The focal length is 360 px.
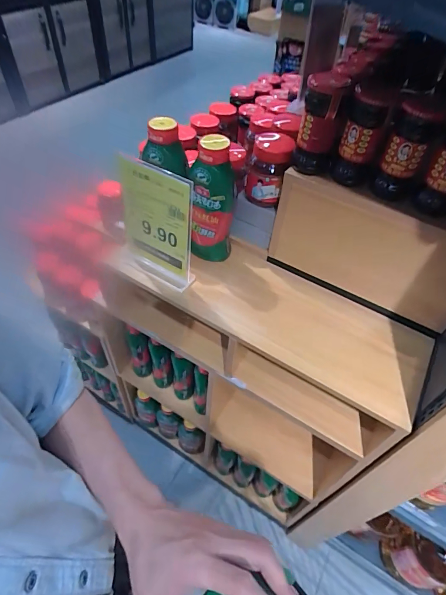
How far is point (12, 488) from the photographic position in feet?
0.849

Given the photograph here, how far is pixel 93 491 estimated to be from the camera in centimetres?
36.6

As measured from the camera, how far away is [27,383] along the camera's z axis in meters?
0.335

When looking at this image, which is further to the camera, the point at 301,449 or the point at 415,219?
the point at 301,449

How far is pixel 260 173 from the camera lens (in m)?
0.635

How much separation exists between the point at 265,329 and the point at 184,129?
20.09 inches

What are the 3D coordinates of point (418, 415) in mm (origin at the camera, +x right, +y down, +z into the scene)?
(295, 179, 540)

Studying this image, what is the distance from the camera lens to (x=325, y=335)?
640mm

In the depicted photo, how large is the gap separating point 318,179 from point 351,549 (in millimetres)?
1201

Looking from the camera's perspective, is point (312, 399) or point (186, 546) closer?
point (186, 546)

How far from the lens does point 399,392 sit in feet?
1.857

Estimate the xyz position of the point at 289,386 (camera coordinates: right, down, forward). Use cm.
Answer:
(13.5, 18.2, 73.0)

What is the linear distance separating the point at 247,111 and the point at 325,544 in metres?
1.354

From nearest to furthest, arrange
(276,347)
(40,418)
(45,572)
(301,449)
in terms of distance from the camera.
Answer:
(45,572), (40,418), (276,347), (301,449)

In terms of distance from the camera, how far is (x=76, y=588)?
0.314 meters

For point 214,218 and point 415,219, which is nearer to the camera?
point 415,219

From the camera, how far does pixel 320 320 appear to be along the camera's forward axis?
0.663 m

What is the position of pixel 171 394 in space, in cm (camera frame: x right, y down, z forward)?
(-15.8, 29.7, 109.9)

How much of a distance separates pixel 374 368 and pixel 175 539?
16.50 inches

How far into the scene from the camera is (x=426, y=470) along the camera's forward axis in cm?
56.0

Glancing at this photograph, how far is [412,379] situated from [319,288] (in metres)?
0.229

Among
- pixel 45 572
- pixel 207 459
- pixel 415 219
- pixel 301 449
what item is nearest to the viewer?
pixel 45 572

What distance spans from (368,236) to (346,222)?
4.4 cm
